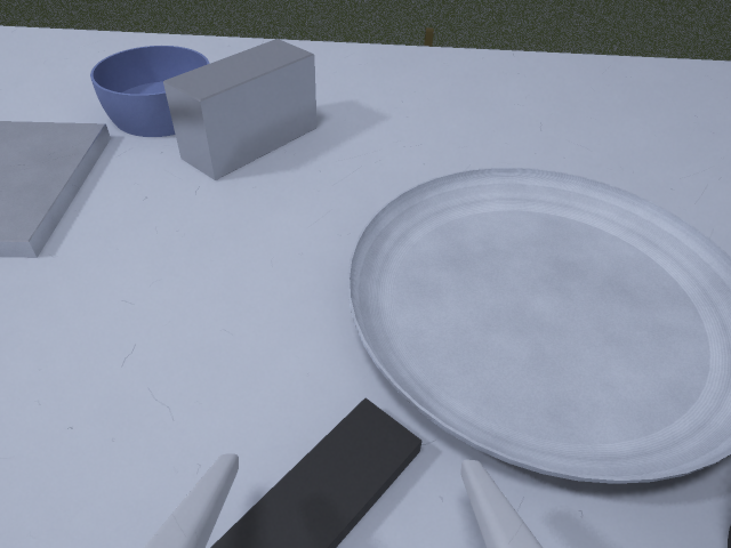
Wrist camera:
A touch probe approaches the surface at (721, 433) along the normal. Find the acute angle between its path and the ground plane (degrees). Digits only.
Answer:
60
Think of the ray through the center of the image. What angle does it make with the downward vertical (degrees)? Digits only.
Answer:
46
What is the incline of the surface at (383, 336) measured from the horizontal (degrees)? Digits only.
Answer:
22
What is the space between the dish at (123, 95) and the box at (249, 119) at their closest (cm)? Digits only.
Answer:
2.0
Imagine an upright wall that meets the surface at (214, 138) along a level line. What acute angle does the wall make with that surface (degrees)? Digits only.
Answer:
0
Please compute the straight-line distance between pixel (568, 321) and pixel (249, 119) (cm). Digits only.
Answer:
20.1
